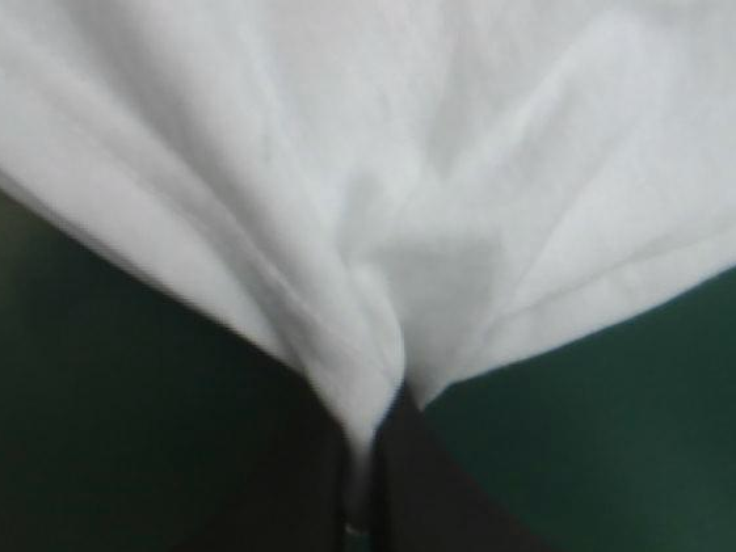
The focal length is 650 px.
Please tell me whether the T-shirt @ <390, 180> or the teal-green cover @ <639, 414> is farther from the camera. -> Looks like the teal-green cover.
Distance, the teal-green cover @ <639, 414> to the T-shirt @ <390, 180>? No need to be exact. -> Close to 0.07 metres.
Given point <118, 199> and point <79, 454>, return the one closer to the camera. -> Point <118, 199>.
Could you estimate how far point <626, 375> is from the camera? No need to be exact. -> Maybe 0.13 metres.
